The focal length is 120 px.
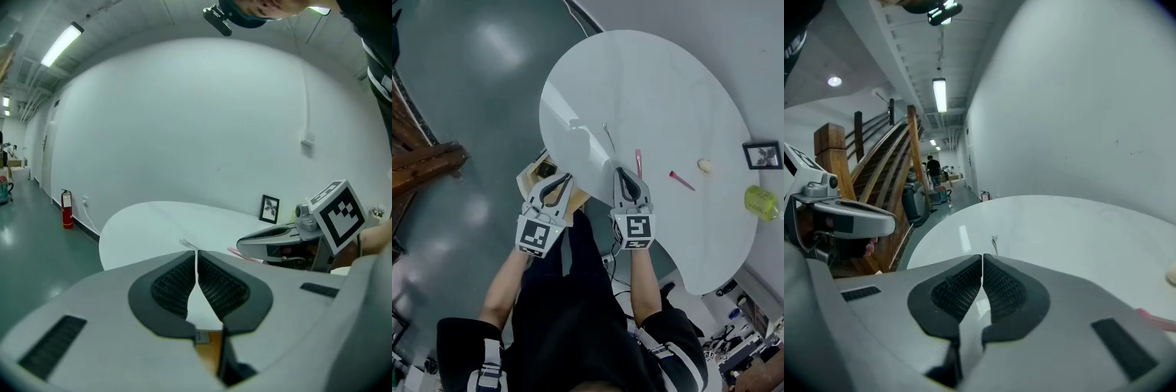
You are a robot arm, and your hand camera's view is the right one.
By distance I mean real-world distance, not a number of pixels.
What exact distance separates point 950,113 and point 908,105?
3.777 ft

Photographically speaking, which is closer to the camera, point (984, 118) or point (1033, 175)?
point (1033, 175)

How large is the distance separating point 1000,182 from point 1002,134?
1.784 ft

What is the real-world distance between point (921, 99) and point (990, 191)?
2.77m

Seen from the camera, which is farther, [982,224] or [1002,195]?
[1002,195]

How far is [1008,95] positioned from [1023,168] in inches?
26.78

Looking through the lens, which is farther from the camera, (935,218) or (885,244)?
(935,218)

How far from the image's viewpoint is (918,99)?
2.01 metres

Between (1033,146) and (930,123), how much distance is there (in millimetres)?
3948

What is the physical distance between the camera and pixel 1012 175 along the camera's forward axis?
1.07m

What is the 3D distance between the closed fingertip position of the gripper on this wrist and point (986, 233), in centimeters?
16.5

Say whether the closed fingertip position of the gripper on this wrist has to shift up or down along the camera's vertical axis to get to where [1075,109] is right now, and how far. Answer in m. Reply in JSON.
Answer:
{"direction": "up", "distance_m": 0.441}

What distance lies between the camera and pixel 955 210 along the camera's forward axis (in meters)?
2.50

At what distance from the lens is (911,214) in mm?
1802

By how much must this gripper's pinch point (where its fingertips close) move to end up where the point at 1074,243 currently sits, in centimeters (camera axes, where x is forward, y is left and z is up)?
(7.2, -18.8, -3.9)

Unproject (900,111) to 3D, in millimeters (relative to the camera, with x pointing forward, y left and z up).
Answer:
(3700, 3326, 3538)

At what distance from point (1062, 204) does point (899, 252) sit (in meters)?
1.66

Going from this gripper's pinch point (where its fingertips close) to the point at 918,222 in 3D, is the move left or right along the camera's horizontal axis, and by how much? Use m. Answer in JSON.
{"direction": "left", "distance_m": 1.083}

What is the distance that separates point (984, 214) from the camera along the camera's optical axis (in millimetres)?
363

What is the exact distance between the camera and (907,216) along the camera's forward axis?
5.750 feet

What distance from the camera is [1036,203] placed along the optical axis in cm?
38.5

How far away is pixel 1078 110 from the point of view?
34.0 centimetres

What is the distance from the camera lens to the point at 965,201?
9.840 ft

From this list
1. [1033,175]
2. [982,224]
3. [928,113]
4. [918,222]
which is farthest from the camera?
[928,113]

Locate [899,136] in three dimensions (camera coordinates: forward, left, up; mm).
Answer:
(1473, 1241, 912)

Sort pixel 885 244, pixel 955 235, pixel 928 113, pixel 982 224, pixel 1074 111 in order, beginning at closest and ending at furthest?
pixel 955 235
pixel 982 224
pixel 1074 111
pixel 885 244
pixel 928 113

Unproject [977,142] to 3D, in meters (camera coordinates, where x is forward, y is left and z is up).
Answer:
(2.178, 0.056, 1.052)
